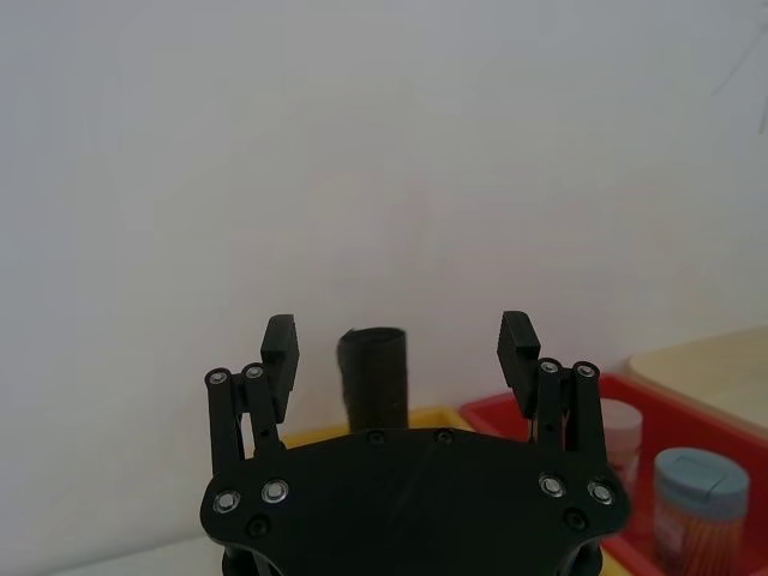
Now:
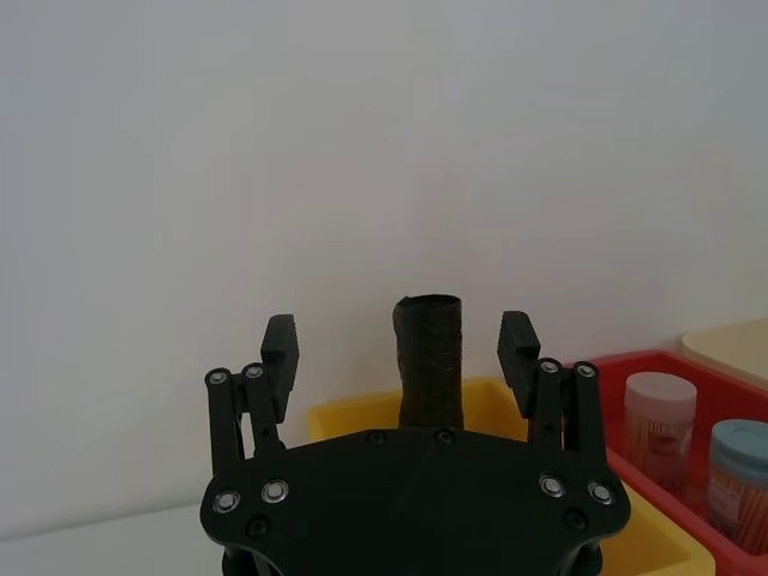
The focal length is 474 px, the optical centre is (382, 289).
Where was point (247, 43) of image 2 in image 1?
[185, 67]
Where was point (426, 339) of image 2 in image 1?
[372, 372]
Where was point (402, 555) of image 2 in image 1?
on the gripper
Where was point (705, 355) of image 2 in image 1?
[651, 380]
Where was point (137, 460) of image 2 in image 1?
[62, 507]
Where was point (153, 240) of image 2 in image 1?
[80, 271]
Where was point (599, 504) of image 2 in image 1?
on the gripper
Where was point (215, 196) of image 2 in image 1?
[150, 224]
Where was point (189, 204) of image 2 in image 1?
[120, 233]
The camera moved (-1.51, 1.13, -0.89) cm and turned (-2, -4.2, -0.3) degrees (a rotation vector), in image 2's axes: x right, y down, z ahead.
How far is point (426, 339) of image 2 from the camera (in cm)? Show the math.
Match in image 1: (372, 372)
Lens distortion: small
Without the rotation = (372, 372) rotated by (2, 4.2, 0.3) degrees = (406, 355)
Disparity in x = 406 − 426 = -20 px
Pixels from centre = 406 − 382 = 24 px
Depth = (focal length × move right − pixels from centre × move ahead) ÷ disparity = (474 × (-1.51) − 24 × (-0.89)) ÷ (-20) = (-715.74 − (-21.36)) ÷ (-20) = -694.38 ÷ (-20) = 34.7 cm
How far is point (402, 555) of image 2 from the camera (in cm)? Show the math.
Match in image 1: it moves with the camera, so can't triangulate
Estimated depth ≈ 9.5 cm
